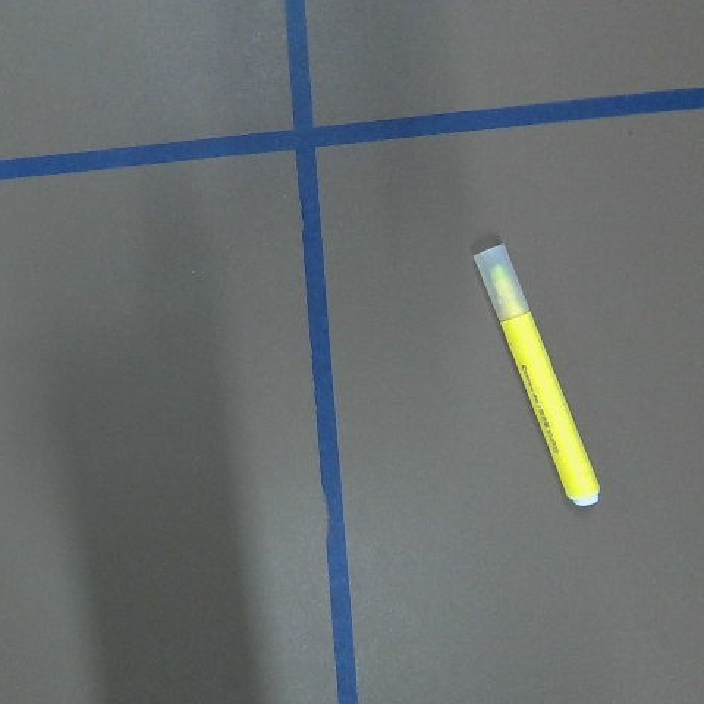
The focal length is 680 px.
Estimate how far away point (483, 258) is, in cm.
33.5
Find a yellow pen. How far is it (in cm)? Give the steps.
Pixel: (544, 392)
Edge pixels: (488, 248), (588, 505)
Span in pixels = √((588 − 488)² + (505 − 248)²) = 276 px
Real span ≈ 13.5 cm
Depth = focal length × real span ÷ span in pixels = 680 × 13.5 ÷ 276 = 33.3 cm
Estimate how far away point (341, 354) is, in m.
0.348
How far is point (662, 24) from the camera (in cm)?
33.2
